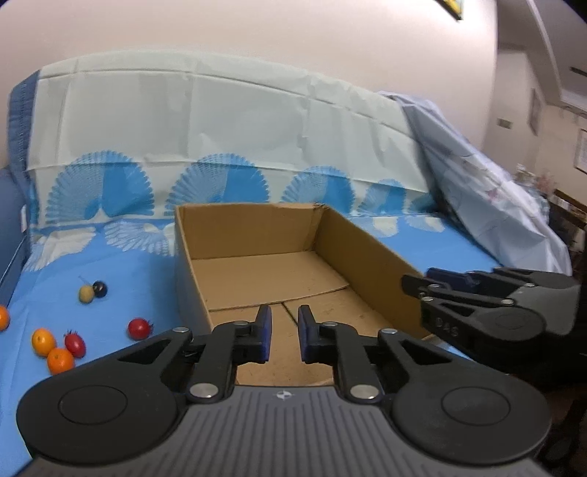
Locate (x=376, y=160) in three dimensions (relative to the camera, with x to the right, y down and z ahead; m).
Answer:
(0.311, -0.295, 0.876)

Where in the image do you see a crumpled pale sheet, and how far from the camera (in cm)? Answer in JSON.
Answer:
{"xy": [488, 191], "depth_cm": 80.5}

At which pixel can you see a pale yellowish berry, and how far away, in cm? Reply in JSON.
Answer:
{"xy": [87, 294], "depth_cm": 33.9}

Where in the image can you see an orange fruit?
[61, 360]

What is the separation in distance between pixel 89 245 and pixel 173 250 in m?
0.201

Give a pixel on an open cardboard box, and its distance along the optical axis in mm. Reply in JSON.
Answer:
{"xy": [279, 272], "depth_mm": 483}

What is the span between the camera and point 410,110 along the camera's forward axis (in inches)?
35.19

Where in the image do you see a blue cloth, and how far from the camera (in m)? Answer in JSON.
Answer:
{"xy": [121, 272], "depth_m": 0.425}

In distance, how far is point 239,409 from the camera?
2.12 inches

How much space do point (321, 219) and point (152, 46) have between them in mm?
677

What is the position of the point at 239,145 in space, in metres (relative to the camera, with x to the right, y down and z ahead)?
(-0.117, -0.251, 0.642)

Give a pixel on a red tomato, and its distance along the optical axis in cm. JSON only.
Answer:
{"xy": [138, 327], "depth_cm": 31.6}

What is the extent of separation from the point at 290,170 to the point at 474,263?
0.651m

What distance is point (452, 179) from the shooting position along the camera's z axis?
37.26 inches

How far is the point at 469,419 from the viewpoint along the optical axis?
42mm

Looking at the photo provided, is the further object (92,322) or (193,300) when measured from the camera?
(92,322)

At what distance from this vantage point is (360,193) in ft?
2.874

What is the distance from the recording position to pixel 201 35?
59.3cm

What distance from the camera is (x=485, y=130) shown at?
4.994ft

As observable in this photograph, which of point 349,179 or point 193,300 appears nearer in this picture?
point 193,300

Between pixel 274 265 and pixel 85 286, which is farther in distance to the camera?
pixel 274 265

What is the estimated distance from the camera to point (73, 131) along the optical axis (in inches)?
16.66

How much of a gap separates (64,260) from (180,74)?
1.586 feet
